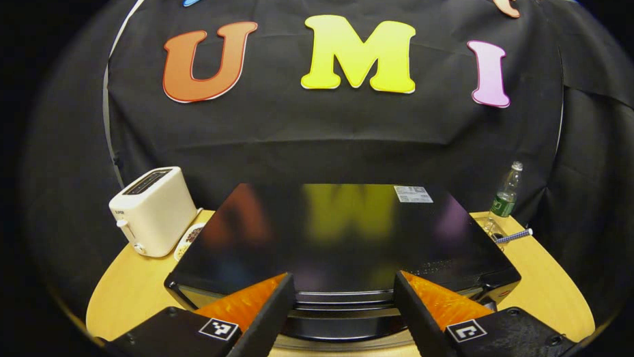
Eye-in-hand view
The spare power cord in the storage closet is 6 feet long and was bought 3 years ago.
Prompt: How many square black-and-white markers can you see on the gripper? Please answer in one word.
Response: Two

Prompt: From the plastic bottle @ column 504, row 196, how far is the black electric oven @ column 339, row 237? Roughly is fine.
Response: 44 cm

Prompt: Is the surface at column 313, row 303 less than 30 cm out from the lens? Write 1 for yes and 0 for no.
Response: 1

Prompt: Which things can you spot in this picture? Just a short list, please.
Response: Toaster, bottle, glossy black appliance, table, colorful letters, gripper

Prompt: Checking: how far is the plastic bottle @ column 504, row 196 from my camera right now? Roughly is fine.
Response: 36 cm

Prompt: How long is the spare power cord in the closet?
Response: 6 feet

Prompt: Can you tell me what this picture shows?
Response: A gripper faces a glossy black appliance on a rounded wooden table, with a white toaster and a bottle at the sides and colorful letters on a black cloth behind.

